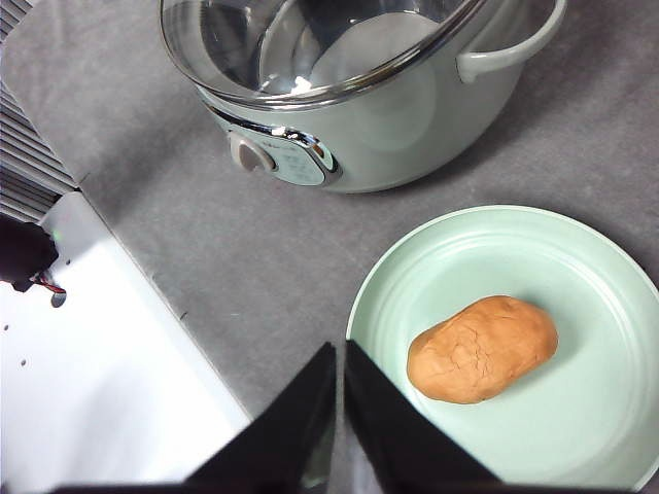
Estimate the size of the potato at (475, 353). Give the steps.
Physical size ≈ 8.8 cm
Edges: (417, 388), (546, 313)
Size in the image = √((546 - 417)² + (388 - 313)²) = 149 px
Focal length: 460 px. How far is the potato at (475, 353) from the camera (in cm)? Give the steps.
Distance = focal length · physical size / size in the image = 460 · 8.8 / 149 = 27.2 cm
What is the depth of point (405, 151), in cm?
31.5
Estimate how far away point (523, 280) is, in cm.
32.1
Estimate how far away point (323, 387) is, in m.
0.10
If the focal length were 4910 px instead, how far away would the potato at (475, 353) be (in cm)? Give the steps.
Distance = focal length · physical size / size in the image = 4910 · 8.8 / 149 = 290.0 cm
